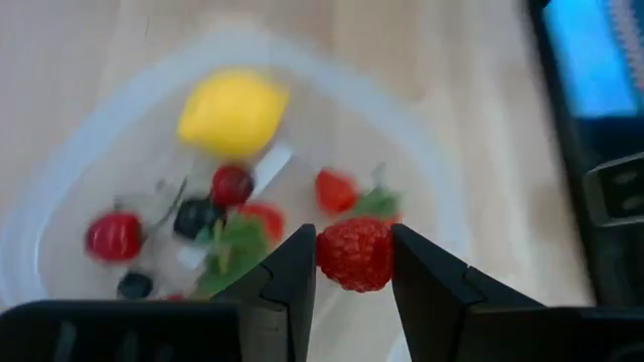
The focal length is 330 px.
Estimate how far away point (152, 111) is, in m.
0.194
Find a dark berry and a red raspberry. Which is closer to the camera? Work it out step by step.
Dark berry: pixel (135, 285), depth ~ 14.8 cm
Red raspberry: pixel (356, 240), depth ~ 9.6 cm
Depths: 9.6 < 14.8
Closer to the camera: red raspberry
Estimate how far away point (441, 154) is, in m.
0.236
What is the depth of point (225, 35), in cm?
22.3
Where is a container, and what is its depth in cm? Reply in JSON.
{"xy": [349, 130], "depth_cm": 22.4}
